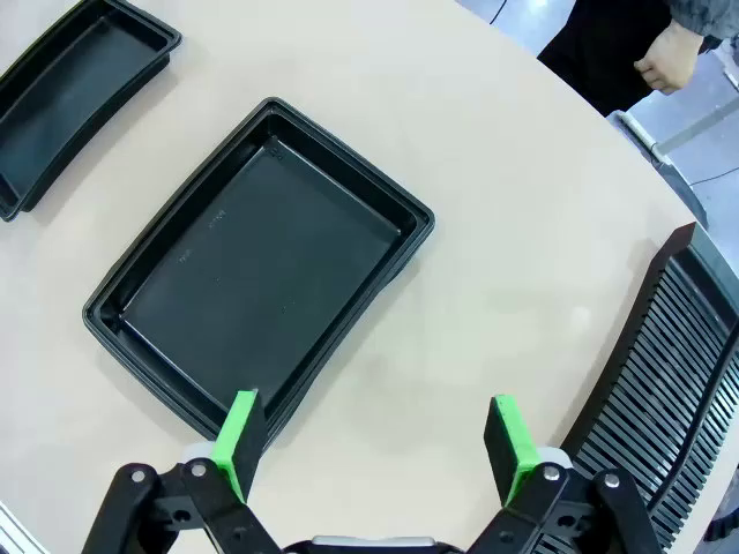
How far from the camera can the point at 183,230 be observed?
24.8 centimetres

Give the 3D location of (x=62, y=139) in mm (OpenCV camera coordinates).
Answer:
(-244, -119, 249)

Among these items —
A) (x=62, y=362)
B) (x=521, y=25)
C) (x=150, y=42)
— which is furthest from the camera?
(x=521, y=25)

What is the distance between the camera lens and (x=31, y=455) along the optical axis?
210 mm

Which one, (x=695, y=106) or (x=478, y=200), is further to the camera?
(x=695, y=106)

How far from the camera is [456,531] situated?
0.823 feet

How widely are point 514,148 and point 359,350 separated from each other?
0.656 ft

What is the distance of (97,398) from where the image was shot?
8.99 inches

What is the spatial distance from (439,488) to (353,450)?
0.216 ft

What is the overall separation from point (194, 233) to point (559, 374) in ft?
0.907

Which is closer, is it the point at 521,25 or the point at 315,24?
the point at 315,24

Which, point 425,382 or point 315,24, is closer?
point 425,382

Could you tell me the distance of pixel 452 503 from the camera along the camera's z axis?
0.254 meters

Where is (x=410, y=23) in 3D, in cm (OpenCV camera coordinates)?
(3.7, -23.3, 31.1)

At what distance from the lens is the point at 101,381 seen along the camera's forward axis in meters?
0.231

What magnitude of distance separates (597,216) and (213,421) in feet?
1.072

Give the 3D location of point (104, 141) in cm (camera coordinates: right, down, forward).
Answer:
(-20.1, -11.2, 25.5)

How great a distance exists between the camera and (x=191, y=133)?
10.49 inches

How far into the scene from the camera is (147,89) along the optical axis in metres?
0.266

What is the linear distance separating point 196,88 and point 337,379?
24.0 cm

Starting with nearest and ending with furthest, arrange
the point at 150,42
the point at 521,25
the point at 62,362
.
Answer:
the point at 62,362, the point at 150,42, the point at 521,25

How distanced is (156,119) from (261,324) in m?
0.176

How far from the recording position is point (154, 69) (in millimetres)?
256
